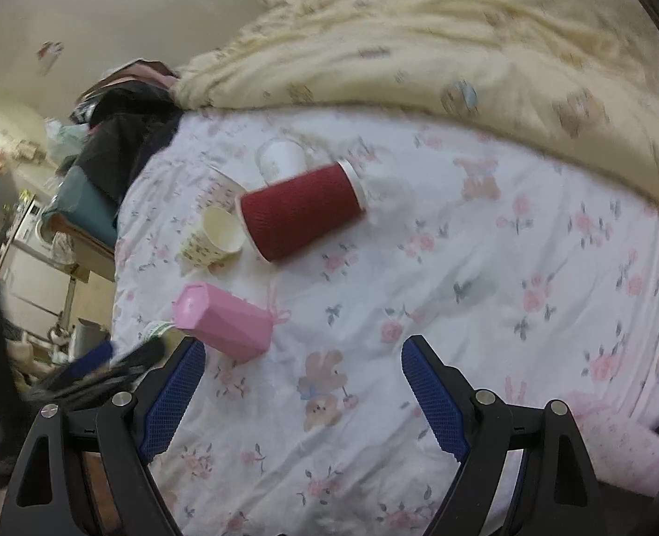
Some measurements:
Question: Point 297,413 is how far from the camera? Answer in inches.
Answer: Maybe 9.6 in.

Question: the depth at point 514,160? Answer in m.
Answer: 0.246 m.

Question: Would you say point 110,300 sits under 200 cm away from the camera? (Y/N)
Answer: Y

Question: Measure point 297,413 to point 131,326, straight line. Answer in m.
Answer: About 0.331 m, straight-line.

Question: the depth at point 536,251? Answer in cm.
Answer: Close to 20.5 cm.

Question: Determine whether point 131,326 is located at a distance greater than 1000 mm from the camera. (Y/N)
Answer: N

